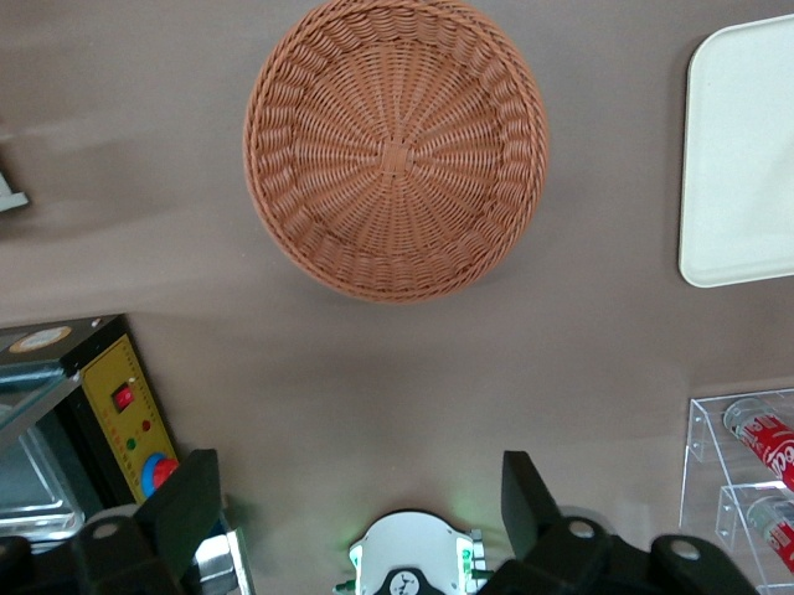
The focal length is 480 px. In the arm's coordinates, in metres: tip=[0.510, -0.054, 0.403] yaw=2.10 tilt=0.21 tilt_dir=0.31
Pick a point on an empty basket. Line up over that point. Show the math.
Empty basket: pixel (395, 149)
Where the gripper would land: (403, 223)
Error right in the picture ~ -0.009 m
Error up in the picture ~ 0.078 m
Picture right, in the arm's axes = (cos(yaw), sin(yaw)) = (cos(2.10), sin(2.10)) = (-0.505, 0.863)
Picture up, in the arm's axes = (-sin(yaw), cos(yaw)) = (-0.863, -0.505)
Move = error right * picture right + error up * picture up = -0.009 * (-0.505, 0.863) + 0.078 * (-0.863, -0.505) = (-0.063, -0.047) m
New position = tip + move = (0.510, -0.054) + (-0.063, -0.047) = (0.447, -0.101) m
Distance to move = sqrt((-0.063)**2 + (-0.047)**2) = 0.079 m
Already lined up (within 0.02 m)? 0.079 >= 0.02, so no
